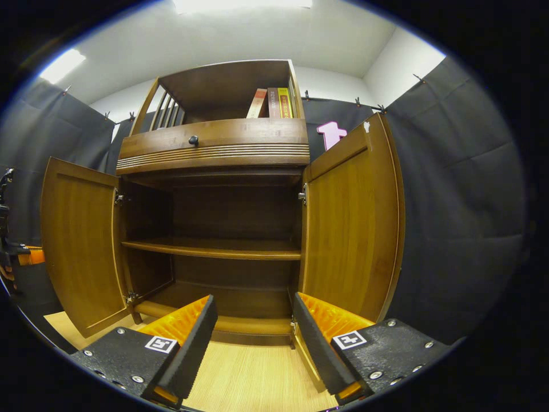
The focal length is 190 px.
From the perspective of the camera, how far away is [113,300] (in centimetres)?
33.8

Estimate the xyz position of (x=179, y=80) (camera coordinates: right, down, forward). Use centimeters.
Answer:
(-41.2, -67.8, 58.2)

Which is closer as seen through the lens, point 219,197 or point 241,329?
point 241,329

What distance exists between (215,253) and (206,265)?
0.472m

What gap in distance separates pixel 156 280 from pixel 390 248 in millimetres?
829

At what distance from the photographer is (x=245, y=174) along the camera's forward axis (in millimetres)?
444

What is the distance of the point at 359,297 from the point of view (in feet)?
0.592

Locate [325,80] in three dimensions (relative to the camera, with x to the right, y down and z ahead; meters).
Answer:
(0.606, -1.489, 1.466)

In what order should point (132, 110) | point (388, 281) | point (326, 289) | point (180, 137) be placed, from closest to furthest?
point (388, 281), point (326, 289), point (180, 137), point (132, 110)

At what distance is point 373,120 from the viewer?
0.159m

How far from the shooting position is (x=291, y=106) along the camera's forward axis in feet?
2.023

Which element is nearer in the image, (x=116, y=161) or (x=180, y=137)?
(x=180, y=137)

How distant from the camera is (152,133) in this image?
418mm

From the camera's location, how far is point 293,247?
0.539 m

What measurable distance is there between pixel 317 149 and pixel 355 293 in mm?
910

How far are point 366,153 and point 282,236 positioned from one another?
65.0 centimetres

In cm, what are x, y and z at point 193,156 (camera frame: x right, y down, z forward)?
(-19.9, -14.3, 41.3)

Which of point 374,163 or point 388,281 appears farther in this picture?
point 374,163

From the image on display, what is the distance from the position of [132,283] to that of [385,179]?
2.484 feet

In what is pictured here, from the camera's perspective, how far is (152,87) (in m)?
0.495

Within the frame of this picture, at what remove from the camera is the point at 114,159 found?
880 millimetres

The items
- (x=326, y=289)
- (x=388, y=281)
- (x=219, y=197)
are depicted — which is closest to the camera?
(x=388, y=281)

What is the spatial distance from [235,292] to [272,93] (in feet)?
3.332
